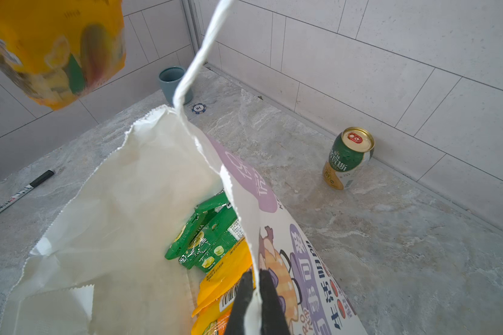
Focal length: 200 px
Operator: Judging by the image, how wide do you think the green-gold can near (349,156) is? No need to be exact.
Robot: 2 inches wide.
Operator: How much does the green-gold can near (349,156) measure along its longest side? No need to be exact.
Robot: I make the green-gold can near (349,156) about 5 inches.
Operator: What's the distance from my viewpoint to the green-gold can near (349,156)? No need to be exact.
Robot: Its depth is about 14 inches.
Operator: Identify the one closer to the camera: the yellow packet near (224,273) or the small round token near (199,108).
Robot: It's the yellow packet.
